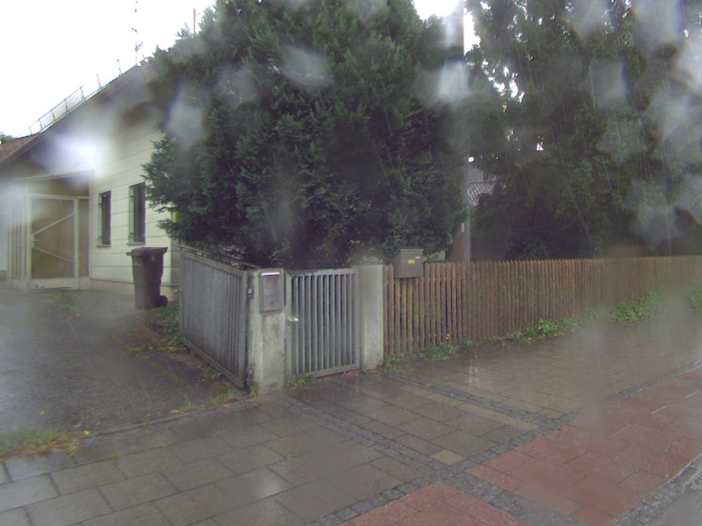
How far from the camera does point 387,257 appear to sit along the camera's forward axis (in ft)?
20.3

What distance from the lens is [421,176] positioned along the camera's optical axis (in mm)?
6190

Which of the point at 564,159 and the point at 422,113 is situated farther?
the point at 564,159

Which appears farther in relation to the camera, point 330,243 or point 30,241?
point 30,241

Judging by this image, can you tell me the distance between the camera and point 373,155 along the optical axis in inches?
228

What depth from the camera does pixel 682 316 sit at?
10781 mm

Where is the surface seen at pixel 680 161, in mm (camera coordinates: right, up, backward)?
(6339, 1883, -10464)

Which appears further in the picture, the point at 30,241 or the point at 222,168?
the point at 30,241

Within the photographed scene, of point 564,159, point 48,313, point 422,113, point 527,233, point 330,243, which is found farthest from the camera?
point 527,233

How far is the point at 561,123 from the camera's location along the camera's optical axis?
468 inches

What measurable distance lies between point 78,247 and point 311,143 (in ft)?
30.3

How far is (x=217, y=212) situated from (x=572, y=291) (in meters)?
5.49

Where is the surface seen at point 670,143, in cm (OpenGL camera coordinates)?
(661, 239, -1123)

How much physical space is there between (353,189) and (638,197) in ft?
24.2

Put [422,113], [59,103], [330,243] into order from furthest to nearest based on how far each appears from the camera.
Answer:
[59,103]
[330,243]
[422,113]

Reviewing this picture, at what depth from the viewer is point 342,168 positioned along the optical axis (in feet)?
19.6

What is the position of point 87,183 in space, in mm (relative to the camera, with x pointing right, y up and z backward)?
(-5992, 1753, -12610)

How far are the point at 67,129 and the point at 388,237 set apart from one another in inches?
425

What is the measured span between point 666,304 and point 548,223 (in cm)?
319

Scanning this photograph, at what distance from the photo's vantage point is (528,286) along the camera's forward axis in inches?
308

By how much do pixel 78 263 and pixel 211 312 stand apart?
8.27 meters

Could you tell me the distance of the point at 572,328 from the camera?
834 centimetres

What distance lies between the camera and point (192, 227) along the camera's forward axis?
6.87 m
